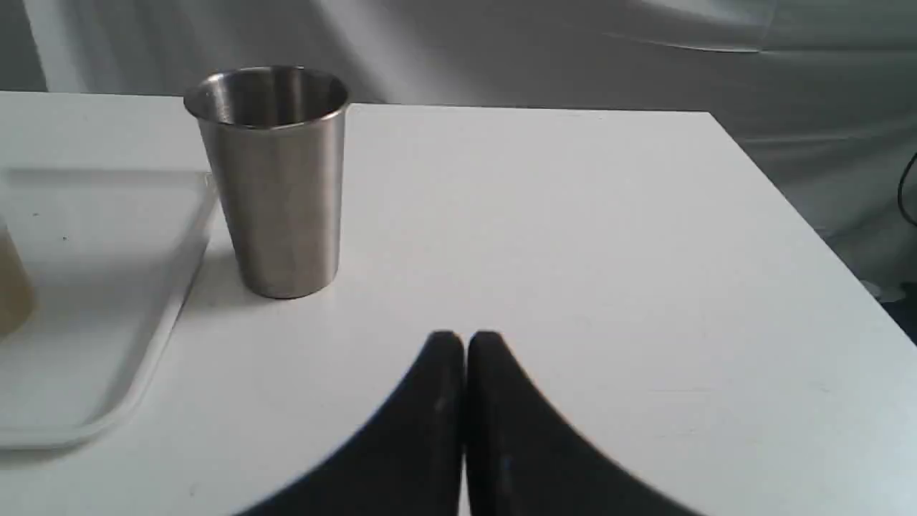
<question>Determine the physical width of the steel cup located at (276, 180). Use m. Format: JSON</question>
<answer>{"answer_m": 0.070}</answer>
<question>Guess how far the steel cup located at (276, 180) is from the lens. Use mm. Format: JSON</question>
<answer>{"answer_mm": 335}</answer>
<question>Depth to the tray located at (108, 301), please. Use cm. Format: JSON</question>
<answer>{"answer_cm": 37.3}</answer>
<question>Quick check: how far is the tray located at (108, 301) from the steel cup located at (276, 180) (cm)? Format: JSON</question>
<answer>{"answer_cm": 13.2}</answer>
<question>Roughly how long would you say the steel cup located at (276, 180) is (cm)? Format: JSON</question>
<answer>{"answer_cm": 13.5}</answer>
